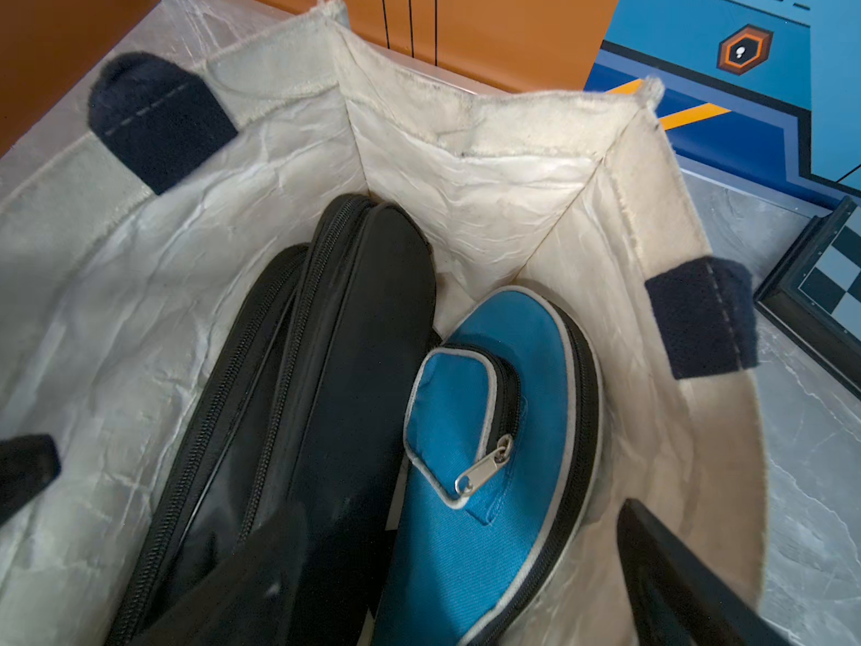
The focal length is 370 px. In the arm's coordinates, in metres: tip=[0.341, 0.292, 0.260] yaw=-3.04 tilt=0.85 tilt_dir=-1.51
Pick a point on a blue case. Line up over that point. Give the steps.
Blue case: at (503, 407)
Going straight down, the gripper lands at: (454, 494)
Error right in the picture ~ 0.025 m
Error up in the picture ~ 0.041 m
Picture right, in the arm's axes = (cos(yaw), sin(yaw)) = (cos(-3.04), sin(-3.04)) = (-0.995, -0.101)
Picture up, in the arm's axes = (-sin(yaw), cos(yaw)) = (0.101, -0.995)
Move = error right * picture right + error up * picture up = 0.025 * (-0.995, -0.101) + 0.041 * (0.101, -0.995) = (-0.021, -0.043) m
Target = tip + move = (0.341, 0.292) + (-0.021, -0.043) = (0.320, 0.249) m
Distance to move = sqrt((-0.021)**2 + (-0.043)**2) = 0.048 m
Lined up before moving (within 0.02 m)? 0.048 >= 0.02, so no
